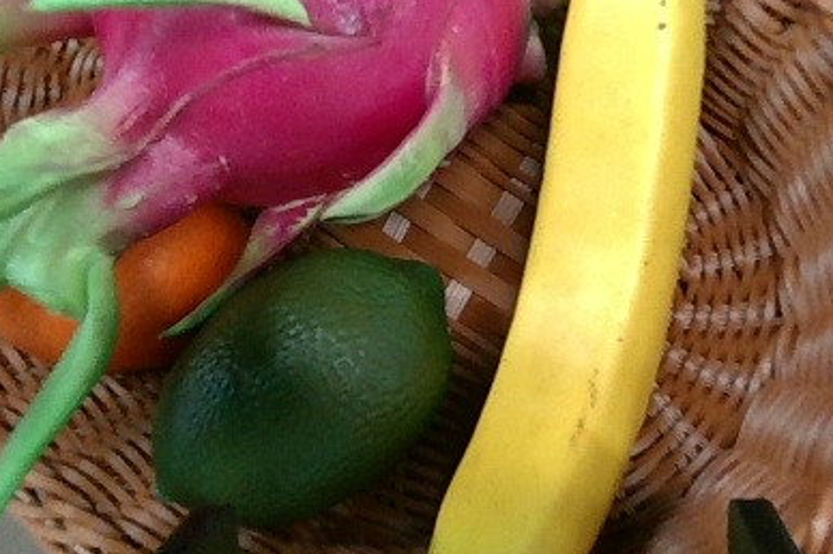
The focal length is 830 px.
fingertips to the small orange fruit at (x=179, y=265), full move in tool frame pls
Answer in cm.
It's 8.2 centimeters left, 4.2 centimeters up and 5.7 centimeters forward.
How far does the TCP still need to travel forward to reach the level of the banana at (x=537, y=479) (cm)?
Approx. 2.5 centimeters.
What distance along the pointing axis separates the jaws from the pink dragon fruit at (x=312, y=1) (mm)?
I'd say 33 millimeters.
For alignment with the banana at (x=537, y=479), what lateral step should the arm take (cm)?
Probably 1.1 centimeters right.
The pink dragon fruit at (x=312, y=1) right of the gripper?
nope
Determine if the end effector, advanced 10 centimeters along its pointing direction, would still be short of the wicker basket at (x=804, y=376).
nope
